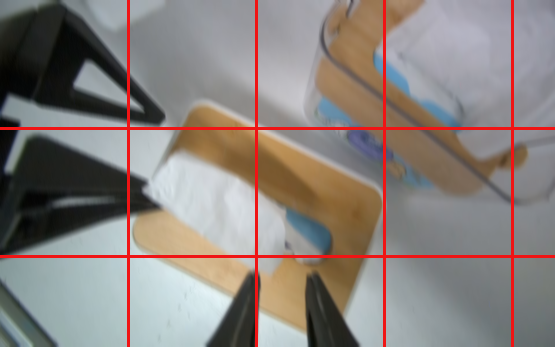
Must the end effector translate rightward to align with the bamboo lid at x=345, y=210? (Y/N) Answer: Y
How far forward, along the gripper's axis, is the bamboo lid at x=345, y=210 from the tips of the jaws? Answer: 2.5 in
